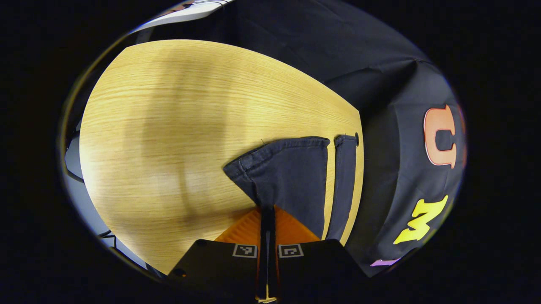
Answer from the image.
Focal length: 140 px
Q1. What's the z-distance of the spot at (357,80) from the camera? No need to be exact. Use a full sentence.
A1. The z-distance from the camera to the spot at (357,80) is 48 centimeters.

Q2. Is the spot at (360,87) or the spot at (324,160) the nearer one? Use a full sentence.
A2. Between the spot at (360,87) and the spot at (324,160), the one more in the foreground is the spot at (324,160).

Q3. how far apart the spot at (331,171) and the spot at (228,161)
No need to be exact. Use a full sentence.
A3. The vector from the spot at (331,171) to the spot at (228,161) has a length of 22 centimeters.

Q4. Quick one: the spot at (345,211) nearer the lens than the spot at (228,161)? (Y/N)
A4. N

Q5. depth from camera for the spot at (331,171)
No need to be exact. Use a full sentence.
A5. In this image, the depth of the spot at (331,171) is roughly 26 centimeters.

Q6. Let me check the distance from the spot at (345,211) to the spot at (357,80). No need to be exact. Use a full sentence.
A6. The distance separating the spot at (345,211) and the spot at (357,80) is roughly 68 centimeters.

